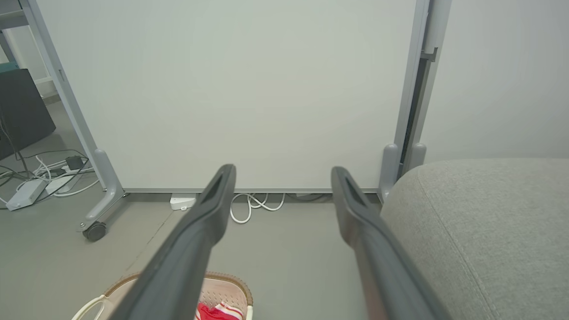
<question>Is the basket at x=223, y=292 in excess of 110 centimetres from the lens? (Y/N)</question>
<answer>N.</answer>
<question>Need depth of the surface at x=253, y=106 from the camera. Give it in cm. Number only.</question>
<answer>68.4</answer>
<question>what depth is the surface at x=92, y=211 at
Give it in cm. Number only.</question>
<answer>78.1</answer>
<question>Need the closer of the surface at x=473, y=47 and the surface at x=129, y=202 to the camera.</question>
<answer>surface at x=473, y=47</answer>
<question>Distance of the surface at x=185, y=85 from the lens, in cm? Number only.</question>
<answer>67.1</answer>
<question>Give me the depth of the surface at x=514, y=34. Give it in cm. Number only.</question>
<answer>52.7</answer>
